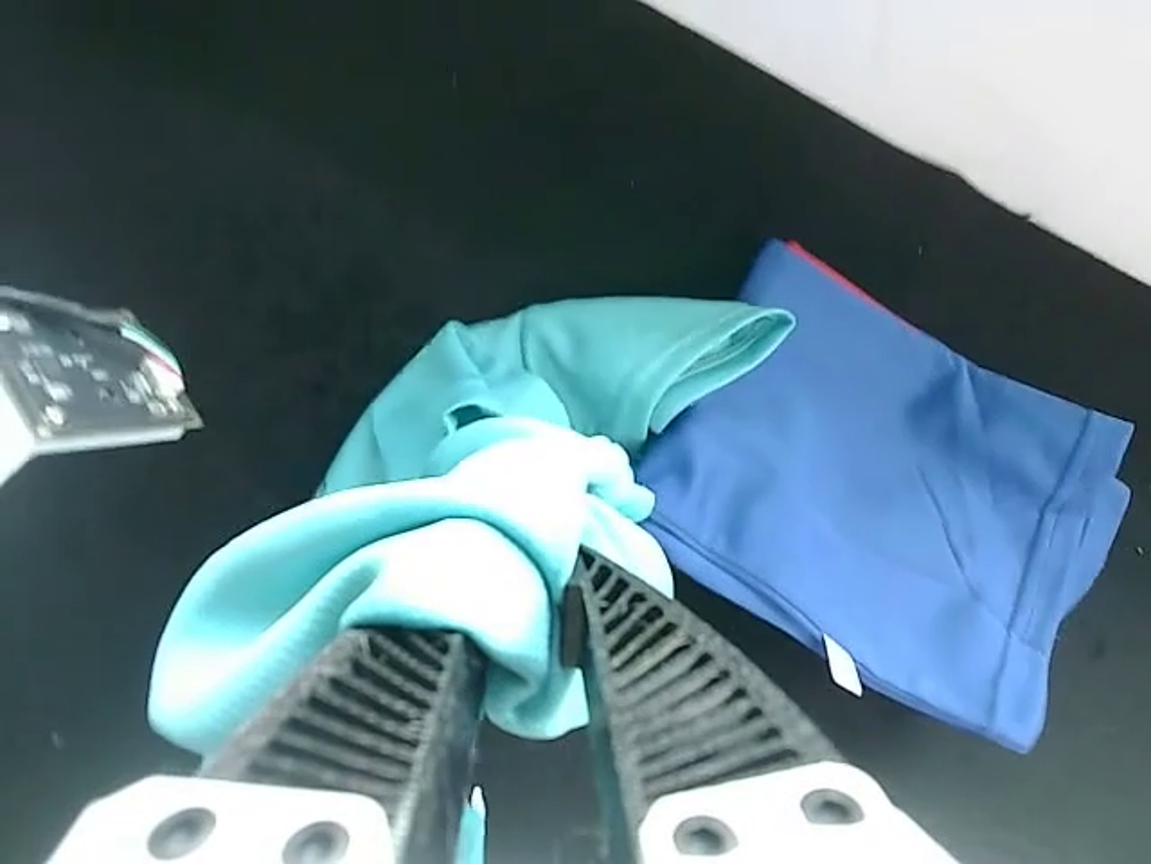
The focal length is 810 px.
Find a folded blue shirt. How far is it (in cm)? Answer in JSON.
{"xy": [900, 522], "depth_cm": 33.1}
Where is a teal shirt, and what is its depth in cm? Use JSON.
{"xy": [486, 522], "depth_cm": 12.3}
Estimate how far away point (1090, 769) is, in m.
0.349
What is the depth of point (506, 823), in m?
0.298
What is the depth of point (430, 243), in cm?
35.8
